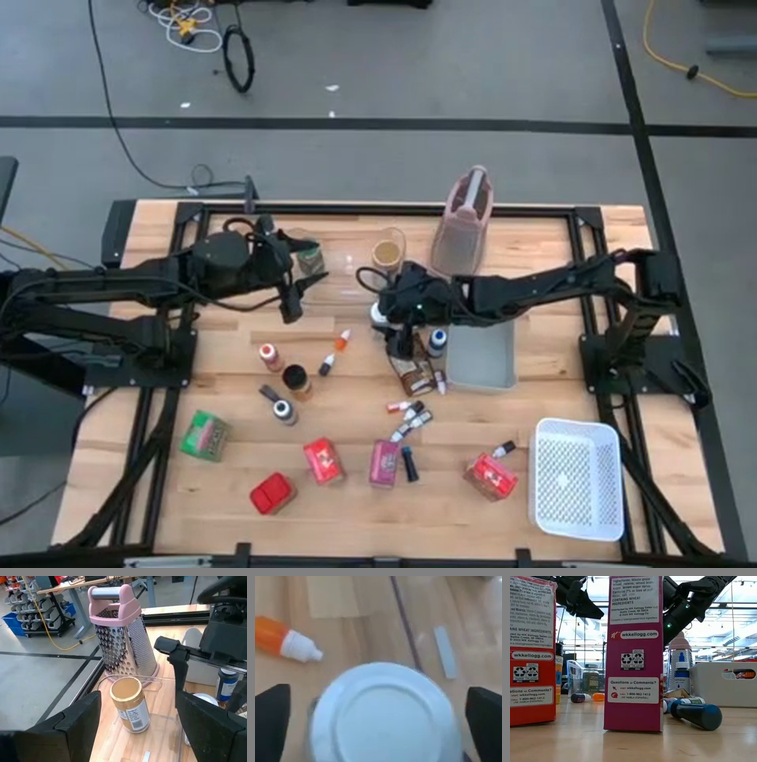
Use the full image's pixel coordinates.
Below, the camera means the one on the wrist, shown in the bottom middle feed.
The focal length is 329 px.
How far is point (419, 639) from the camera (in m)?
0.237
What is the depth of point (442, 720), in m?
0.097
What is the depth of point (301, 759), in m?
0.187
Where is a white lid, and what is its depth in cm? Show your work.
Location: (383, 722)
Edge pixels: (308, 741), (461, 741)
Apparent size = 461 - 308 = 153 px
Actual size ~ 4.5 cm
Distance from the camera = focal length * actual size / apparent size = 329 * 4.5 / 153 = 9.7 cm
